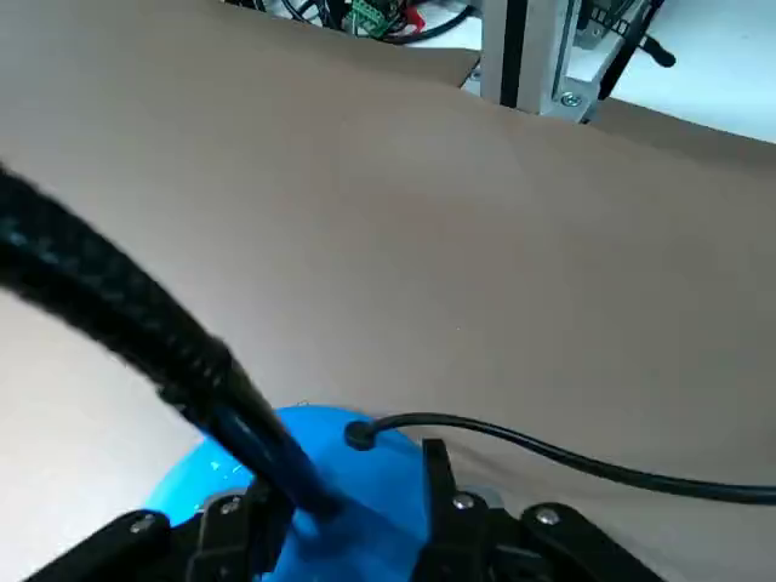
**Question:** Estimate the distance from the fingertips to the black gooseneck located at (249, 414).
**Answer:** ~8.8 cm

